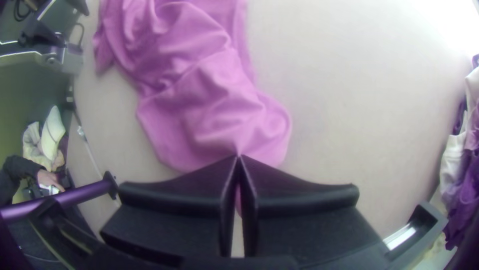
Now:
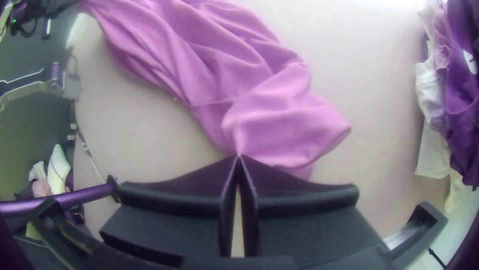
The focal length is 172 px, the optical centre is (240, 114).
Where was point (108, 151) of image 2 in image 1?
[107, 146]
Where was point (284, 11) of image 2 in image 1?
[352, 38]
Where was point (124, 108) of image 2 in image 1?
[130, 105]
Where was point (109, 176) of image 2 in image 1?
[107, 172]
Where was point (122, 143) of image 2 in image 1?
[124, 144]
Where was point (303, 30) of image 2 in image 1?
[368, 70]
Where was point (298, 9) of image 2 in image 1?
[367, 41]
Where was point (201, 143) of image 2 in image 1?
hidden
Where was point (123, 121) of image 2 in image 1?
[128, 120]
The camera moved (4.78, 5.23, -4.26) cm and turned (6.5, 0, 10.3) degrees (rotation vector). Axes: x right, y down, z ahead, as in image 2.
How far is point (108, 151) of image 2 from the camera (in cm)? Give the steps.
Same point in image 1: (107, 146)
Lens distortion: too large to triangulate
Depth ≈ 27.8 cm
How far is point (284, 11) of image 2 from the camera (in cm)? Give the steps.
Same point in image 1: (352, 38)
Lens distortion: too large to triangulate
Depth ≈ 19.6 cm
